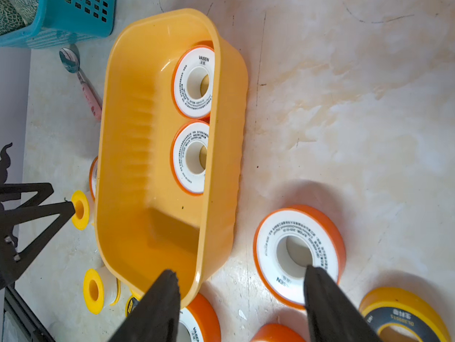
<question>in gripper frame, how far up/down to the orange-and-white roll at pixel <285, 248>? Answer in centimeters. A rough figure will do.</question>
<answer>8 down</answer>
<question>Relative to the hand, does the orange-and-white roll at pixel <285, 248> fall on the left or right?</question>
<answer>right</answer>
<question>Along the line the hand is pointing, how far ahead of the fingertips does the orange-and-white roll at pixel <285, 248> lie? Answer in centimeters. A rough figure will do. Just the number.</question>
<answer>9</answer>
